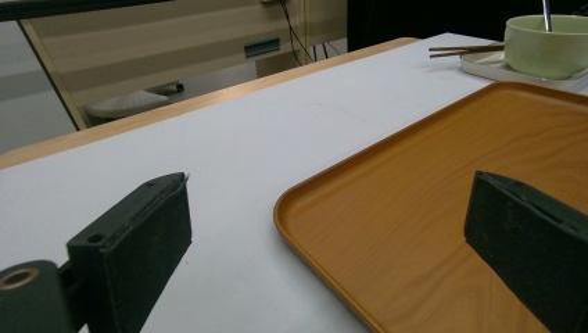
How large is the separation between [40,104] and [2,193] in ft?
3.471

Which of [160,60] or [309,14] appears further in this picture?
[309,14]

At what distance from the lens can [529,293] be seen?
0.073m

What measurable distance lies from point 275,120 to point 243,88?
0.555 ft

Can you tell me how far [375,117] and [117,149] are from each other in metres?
0.287

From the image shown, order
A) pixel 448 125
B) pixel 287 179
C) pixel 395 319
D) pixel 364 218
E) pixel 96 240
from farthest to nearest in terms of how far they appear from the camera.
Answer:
pixel 448 125
pixel 287 179
pixel 364 218
pixel 395 319
pixel 96 240

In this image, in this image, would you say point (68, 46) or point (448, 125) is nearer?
point (448, 125)

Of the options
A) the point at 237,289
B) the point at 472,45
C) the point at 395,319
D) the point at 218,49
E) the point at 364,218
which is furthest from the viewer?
the point at 218,49

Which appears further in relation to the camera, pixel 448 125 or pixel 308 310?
pixel 448 125

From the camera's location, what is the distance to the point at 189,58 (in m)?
1.336

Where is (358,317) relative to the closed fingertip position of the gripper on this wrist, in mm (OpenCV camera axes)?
(25, 74, 48)

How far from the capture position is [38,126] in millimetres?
1093

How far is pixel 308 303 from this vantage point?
0.558 feet

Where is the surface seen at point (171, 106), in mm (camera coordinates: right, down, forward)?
(-186, -91, 454)

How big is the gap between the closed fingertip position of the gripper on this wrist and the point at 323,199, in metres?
0.124

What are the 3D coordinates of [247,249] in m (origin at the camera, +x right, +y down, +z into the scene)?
(-0.032, 0.056, 0.203)

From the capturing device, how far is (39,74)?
103.0 centimetres

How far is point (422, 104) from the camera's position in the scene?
36.8 centimetres

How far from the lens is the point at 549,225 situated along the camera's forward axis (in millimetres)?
66

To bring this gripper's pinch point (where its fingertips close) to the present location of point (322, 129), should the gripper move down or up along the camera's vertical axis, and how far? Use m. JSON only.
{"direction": "up", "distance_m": 0.048}

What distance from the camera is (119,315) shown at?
0.199ft

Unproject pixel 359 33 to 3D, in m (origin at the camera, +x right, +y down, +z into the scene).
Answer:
(0.328, -0.666, 1.507)

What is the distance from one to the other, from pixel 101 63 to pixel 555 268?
1413 millimetres

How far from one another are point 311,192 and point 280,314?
98mm

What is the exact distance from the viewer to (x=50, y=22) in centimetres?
101.3

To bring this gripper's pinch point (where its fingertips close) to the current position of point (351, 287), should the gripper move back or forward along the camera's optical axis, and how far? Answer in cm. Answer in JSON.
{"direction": "forward", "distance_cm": 6.0}

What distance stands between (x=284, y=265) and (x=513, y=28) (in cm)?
43.0
